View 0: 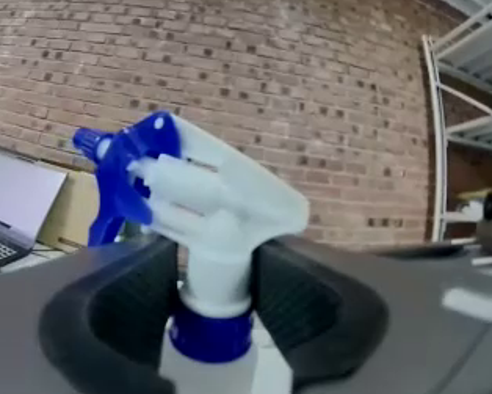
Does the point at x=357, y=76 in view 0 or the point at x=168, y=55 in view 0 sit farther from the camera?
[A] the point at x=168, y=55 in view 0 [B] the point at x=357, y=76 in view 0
B
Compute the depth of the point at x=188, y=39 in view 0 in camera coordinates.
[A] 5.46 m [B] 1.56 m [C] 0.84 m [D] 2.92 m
C
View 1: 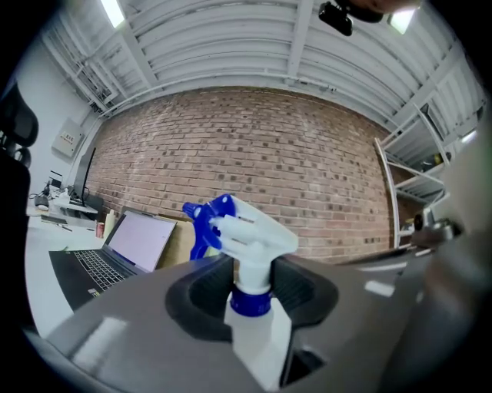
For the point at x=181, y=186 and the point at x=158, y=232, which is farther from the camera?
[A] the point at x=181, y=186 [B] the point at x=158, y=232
A
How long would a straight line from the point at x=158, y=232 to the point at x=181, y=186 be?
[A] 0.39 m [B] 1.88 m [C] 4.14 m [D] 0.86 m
A
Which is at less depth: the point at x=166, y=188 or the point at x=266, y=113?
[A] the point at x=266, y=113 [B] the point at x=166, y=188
B
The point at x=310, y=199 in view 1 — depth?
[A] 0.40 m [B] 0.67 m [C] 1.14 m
B
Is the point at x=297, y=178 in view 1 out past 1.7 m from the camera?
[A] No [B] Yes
A
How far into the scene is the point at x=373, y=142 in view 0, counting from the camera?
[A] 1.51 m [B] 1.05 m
B
